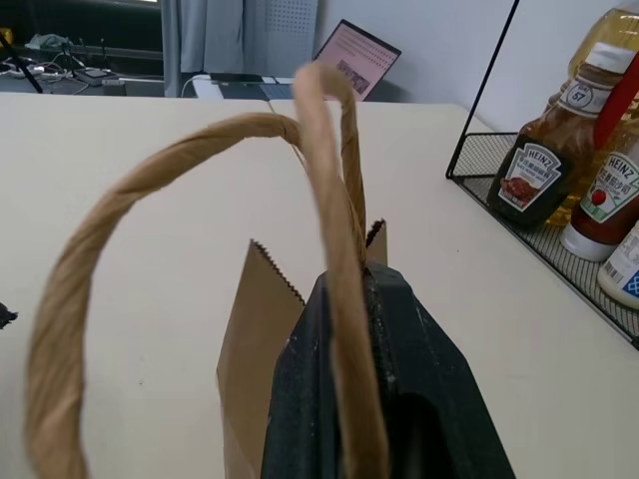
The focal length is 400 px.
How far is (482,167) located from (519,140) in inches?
4.68

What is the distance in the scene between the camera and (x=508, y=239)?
439mm

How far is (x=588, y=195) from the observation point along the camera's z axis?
1.351 feet

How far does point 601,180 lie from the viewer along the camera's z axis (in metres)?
0.399

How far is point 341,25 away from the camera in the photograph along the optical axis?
42.00 inches

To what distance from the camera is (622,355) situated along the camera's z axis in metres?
0.328

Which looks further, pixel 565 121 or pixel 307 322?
pixel 565 121

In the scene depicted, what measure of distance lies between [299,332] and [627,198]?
17.11 inches

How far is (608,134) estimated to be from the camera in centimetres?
39.0

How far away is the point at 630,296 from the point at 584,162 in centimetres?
13.9

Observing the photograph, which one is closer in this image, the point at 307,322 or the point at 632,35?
the point at 307,322

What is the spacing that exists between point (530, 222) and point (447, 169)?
0.417 feet

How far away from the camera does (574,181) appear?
0.407 meters

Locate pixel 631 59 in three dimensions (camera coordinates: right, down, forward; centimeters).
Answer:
(29.5, -16.4, 35.9)

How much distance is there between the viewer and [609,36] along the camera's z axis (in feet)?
1.251

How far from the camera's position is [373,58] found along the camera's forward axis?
934mm

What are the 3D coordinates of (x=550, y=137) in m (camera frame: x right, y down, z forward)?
(0.249, -0.105, 0.406)

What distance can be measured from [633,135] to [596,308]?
0.173 m

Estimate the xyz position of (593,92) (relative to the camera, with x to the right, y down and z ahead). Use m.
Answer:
(0.272, -0.140, 0.375)

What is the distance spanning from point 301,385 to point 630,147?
454mm

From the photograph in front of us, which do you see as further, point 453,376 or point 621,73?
point 621,73
